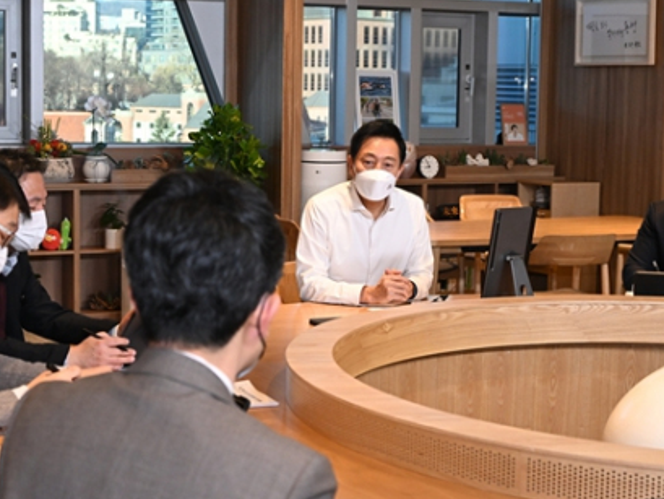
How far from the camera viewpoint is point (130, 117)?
8535 mm

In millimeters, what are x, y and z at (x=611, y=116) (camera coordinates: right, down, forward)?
(2116, -1010, 9086)

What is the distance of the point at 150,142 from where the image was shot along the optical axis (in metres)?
8.58

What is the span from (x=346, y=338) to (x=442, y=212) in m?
5.73

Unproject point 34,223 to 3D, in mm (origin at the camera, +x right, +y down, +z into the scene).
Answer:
(-1032, -90, 4094)

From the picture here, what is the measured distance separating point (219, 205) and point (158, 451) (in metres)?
0.33

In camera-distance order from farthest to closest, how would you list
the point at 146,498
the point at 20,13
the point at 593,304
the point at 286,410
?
1. the point at 20,13
2. the point at 593,304
3. the point at 286,410
4. the point at 146,498

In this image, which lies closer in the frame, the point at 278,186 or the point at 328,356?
the point at 328,356

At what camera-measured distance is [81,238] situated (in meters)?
8.21

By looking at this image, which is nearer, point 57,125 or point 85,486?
point 85,486

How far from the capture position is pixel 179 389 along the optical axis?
1.53 meters

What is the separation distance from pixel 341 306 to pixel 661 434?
1.87 metres

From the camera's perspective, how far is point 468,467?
2382mm

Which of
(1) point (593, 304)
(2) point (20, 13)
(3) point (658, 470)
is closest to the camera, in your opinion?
(3) point (658, 470)

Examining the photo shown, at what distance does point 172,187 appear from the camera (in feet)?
5.17

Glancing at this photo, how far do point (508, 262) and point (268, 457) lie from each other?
3.26 metres

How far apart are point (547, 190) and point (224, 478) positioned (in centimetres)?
800

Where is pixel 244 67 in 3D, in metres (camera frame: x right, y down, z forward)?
(-0.63, -1.32, 8.57)

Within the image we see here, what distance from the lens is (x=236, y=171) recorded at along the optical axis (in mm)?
7906

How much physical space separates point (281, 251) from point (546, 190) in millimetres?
7781

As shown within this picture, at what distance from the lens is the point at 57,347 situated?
364 centimetres

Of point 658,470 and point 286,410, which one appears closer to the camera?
point 658,470

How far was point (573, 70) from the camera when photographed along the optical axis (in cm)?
944
